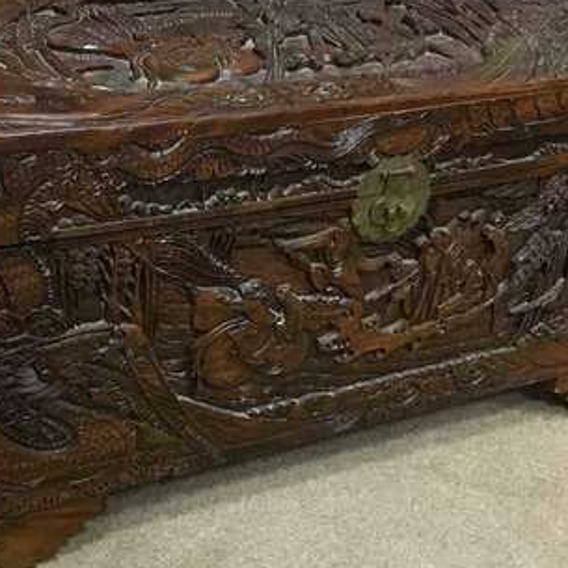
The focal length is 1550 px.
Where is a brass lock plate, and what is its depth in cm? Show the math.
Position in the image: (392, 200)
Edge pixels: (364, 239), (418, 161)
Apparent size = √((418 − 364)² + (239 − 161)²) = 95 px
Actual size ≈ 11.7 cm
Depth = focal length × actual size ÷ apparent size = 1550 × 11.7 ÷ 95 = 190.9 cm
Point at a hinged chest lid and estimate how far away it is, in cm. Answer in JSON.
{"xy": [257, 90], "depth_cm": 183.1}
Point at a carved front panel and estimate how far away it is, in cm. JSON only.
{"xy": [315, 300], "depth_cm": 195.0}
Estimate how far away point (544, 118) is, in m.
1.956
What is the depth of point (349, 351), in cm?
200.7
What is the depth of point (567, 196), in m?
2.052
